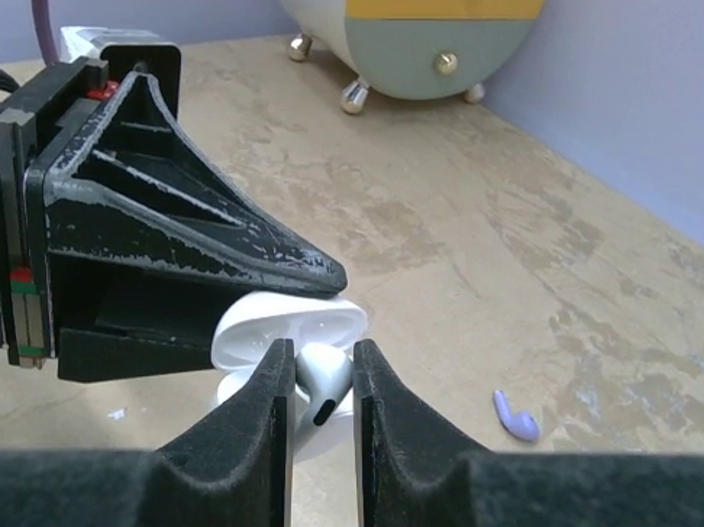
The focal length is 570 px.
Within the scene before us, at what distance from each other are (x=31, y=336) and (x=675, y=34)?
545 mm

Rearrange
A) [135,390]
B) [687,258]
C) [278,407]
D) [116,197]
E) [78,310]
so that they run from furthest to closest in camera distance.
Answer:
[687,258]
[135,390]
[78,310]
[116,197]
[278,407]

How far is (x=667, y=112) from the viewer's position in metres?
0.52

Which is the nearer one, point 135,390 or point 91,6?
point 135,390

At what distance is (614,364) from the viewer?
0.37m

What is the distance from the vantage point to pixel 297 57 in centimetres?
63.6

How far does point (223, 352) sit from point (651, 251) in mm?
431

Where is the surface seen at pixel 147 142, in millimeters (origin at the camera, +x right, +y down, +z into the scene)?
(-69, -41, 191)

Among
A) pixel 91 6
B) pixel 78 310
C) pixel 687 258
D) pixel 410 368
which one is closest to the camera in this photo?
pixel 78 310

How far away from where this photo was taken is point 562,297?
0.41m

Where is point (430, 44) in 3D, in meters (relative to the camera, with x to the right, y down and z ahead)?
(0.071, -0.199, 0.530)

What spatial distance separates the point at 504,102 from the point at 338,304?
545 millimetres

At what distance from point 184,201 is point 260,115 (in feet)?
1.27

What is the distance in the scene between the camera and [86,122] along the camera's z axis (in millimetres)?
168

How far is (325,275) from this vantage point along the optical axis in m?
0.16

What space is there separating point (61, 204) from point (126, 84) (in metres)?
0.08

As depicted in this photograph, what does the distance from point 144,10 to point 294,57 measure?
0.17 meters

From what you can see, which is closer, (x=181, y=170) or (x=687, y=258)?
(x=181, y=170)

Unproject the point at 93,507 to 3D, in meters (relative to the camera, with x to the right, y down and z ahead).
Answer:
(-0.015, 0.014, 0.032)

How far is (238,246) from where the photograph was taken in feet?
0.54

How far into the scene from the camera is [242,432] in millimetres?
84

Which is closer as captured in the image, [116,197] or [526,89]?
[116,197]

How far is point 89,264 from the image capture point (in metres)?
0.16
